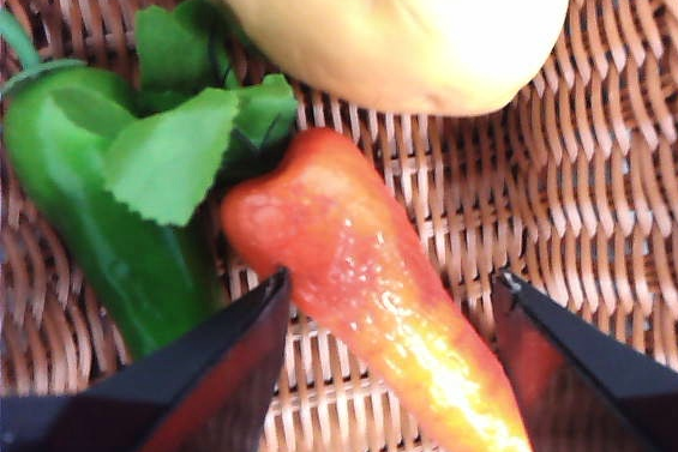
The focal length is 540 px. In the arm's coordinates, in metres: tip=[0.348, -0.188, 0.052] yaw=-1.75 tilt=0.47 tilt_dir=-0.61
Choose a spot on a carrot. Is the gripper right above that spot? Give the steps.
Carrot: at (373, 287)
Where the gripper would land: (369, 273)
Offset right in the picture: about -0.006 m
Offset up in the picture: about 0.001 m
Picture right, in the arm's axes = (cos(yaw), sin(yaw)) = (cos(-1.75), sin(-1.75)) = (-0.178, -0.984)
Picture up, in the arm's axes = (-sin(yaw), cos(yaw)) = (0.984, -0.178)
Move = offset right * picture right + offset up * picture up = -0.006 * (-0.178, -0.984) + 0.001 * (0.984, -0.178) = (0.002, 0.006) m
Target = tip + move = (0.348, -0.188) + (0.002, 0.006) = (0.350, -0.182) m
Distance to move = sqrt(0.002^2 + 0.006^2) = 0.006 m
Lined up (within 0.02 m)? 0.006 < 0.02, so yes
